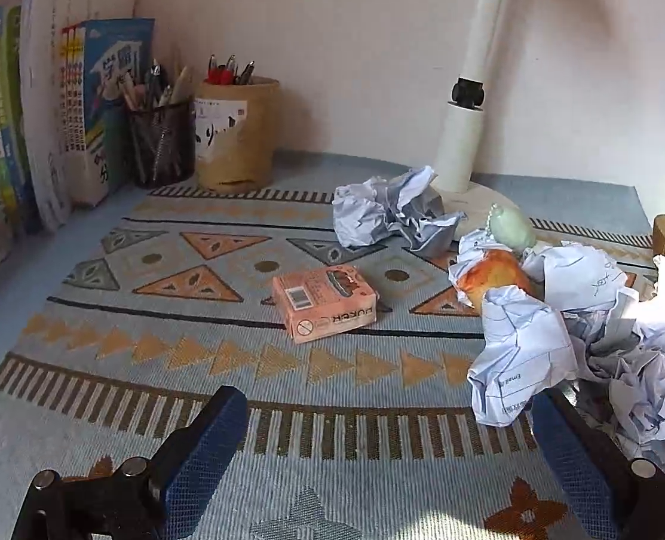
So how far away from us is the pink box at (325, 304) in this picture?
8.3 inches
So how far away from us is the patterned mat at (211, 319) in this picture?
8.8 inches
So how far away from us is the white desk lamp at (474, 86) in this picture?
13.2 inches
So how far away from us is the spot at pixel (454, 17) in this picture?
13.6 inches
So how far away from us is the spot at pixel (269, 300) in this picture?
9.6 inches
So how far away from us is the spot at pixel (549, 68) in this picture?
14.4 inches
Compare the depth of the spot at pixel (410, 407) and the spot at pixel (107, 79); which is closer to the camera?
The spot at pixel (410, 407)
